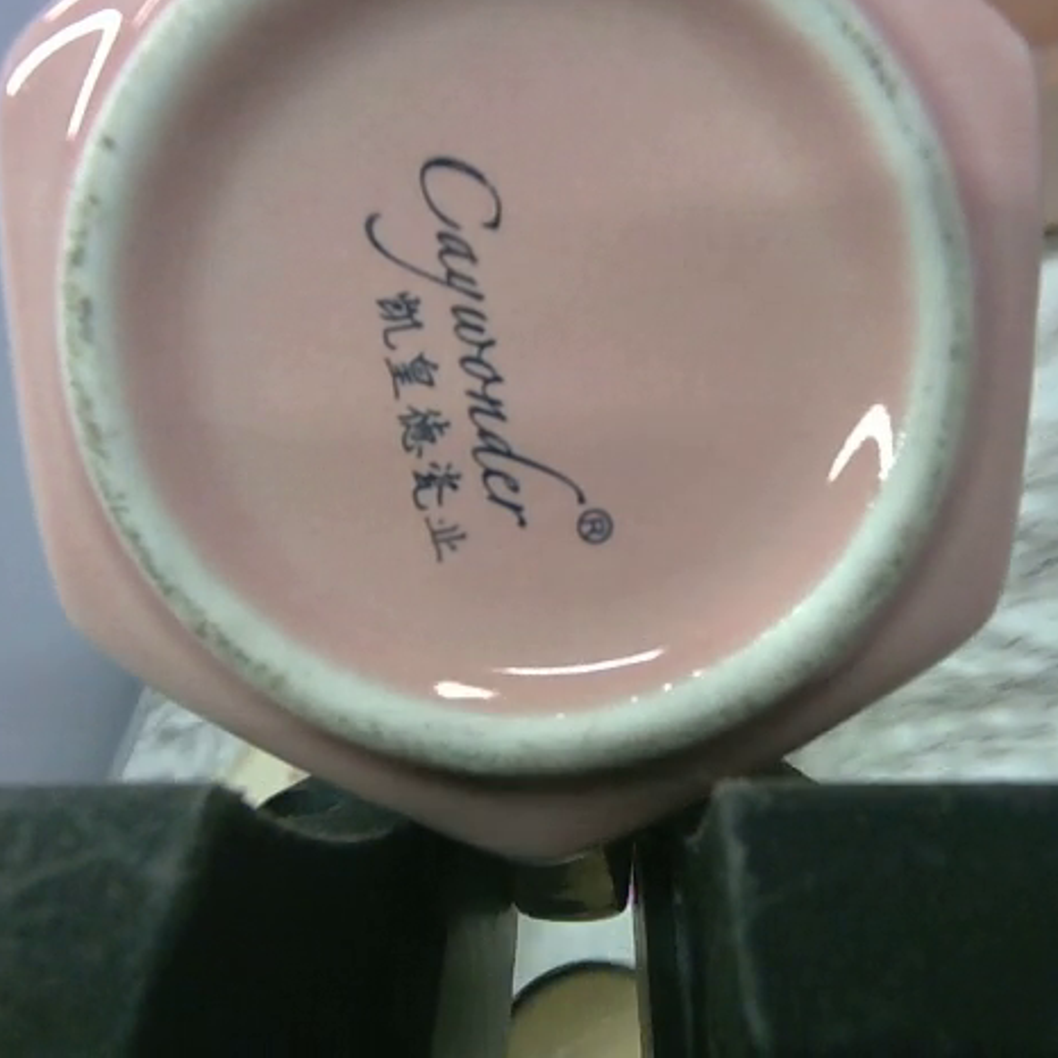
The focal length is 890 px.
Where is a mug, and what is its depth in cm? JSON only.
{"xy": [523, 348], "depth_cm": 6.7}
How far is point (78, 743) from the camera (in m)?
0.71
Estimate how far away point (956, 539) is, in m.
0.07
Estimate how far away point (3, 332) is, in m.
0.68
